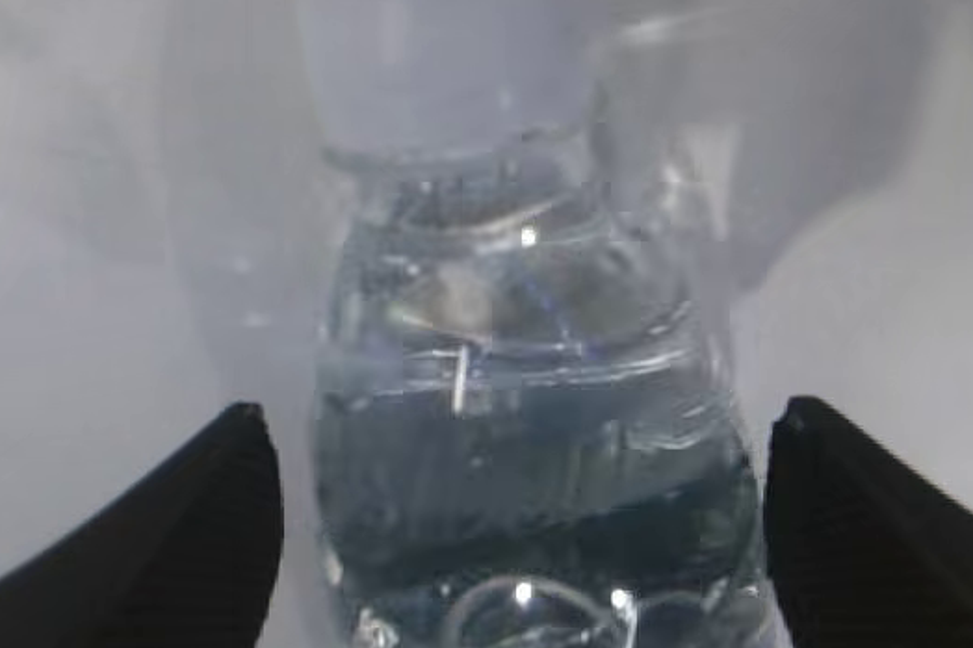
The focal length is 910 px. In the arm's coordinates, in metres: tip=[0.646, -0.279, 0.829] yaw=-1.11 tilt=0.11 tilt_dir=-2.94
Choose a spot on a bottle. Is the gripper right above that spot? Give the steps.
Bottle: pixel (535, 485)
Spot straight below the gripper: (518, 329)
Gap right in the image: about 0.003 m
Gap up in the image: about -0.023 m
Image right, in the arm's axes = (cos(yaw), sin(yaw)) = (cos(-1.11), sin(-1.11)) = (0.445, -0.896)
Image up, in the arm's axes = (-sin(yaw), cos(yaw)) = (0.896, 0.445)
Move = gap right * image right + gap up * image up = 0.003 * (0.445, -0.896) + (-0.023) * (0.896, 0.445) = (-0.019, -0.013) m
New position = tip + move = (0.646, -0.279) + (-0.019, -0.013) = (0.627, -0.292) m
Length of the move = sqrt((-0.019)^2 + (-0.013)^2) = 0.023 m
Lined up (within 0.02 m)? 0.023 >= 0.02, so no
